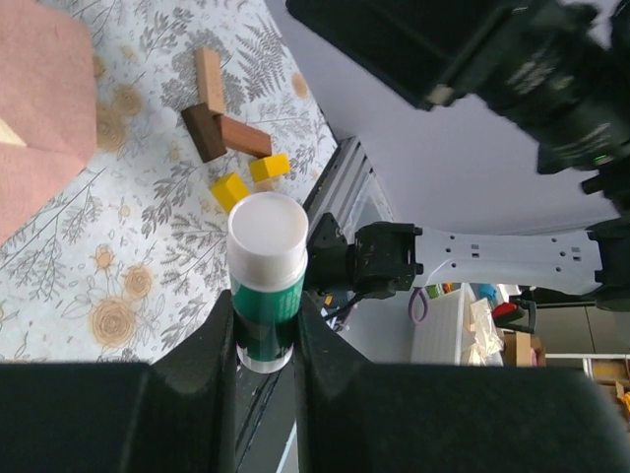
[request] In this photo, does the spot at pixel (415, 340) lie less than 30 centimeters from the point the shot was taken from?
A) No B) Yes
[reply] A
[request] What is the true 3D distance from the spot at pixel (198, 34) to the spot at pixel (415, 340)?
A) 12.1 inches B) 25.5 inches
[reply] B
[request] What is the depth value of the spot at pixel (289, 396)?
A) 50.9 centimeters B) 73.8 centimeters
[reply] A
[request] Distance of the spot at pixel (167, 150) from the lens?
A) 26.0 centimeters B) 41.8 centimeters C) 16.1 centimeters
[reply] B
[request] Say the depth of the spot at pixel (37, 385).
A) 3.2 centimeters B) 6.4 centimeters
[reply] A
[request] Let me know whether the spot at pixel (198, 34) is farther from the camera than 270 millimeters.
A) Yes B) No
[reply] A
